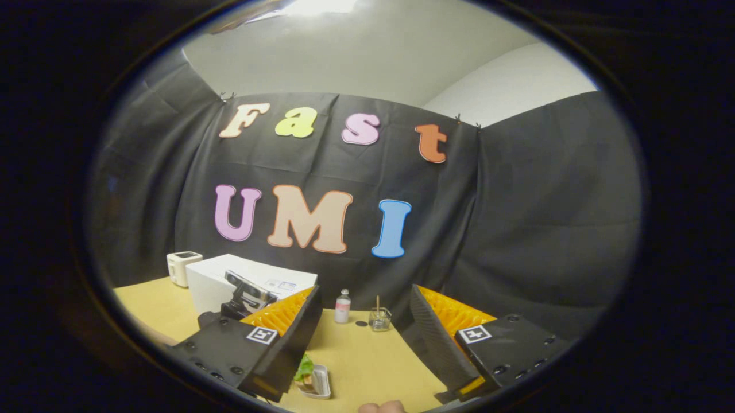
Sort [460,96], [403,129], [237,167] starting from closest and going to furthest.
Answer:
[237,167] → [403,129] → [460,96]

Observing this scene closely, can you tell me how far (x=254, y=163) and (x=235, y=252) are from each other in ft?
1.735

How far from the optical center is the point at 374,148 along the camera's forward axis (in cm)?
92.4

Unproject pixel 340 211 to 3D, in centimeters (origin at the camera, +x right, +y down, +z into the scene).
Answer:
(-13.2, 0.4, 84.9)

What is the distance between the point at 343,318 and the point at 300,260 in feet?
1.175

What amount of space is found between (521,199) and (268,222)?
3.862 ft

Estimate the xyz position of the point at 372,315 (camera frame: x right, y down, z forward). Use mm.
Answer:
(17, 533, 703)

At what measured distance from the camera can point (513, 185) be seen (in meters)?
0.668

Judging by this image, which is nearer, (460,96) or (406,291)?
(406,291)

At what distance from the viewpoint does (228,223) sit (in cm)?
72.5

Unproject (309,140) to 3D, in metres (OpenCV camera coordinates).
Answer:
(-0.312, -0.417, 0.868)

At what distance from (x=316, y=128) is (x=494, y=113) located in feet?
4.047

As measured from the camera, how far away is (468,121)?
3.789 ft

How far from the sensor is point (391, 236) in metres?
0.877

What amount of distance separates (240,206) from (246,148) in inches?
14.36

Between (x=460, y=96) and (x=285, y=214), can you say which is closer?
(x=285, y=214)

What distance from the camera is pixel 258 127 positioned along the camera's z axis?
81.8 centimetres

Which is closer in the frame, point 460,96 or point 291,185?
point 291,185

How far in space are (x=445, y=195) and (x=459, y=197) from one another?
0.081 meters

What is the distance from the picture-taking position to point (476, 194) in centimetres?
92.4

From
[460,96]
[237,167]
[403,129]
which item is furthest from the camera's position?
[460,96]

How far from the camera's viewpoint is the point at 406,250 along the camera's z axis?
0.891m

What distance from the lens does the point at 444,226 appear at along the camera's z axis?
90.1cm
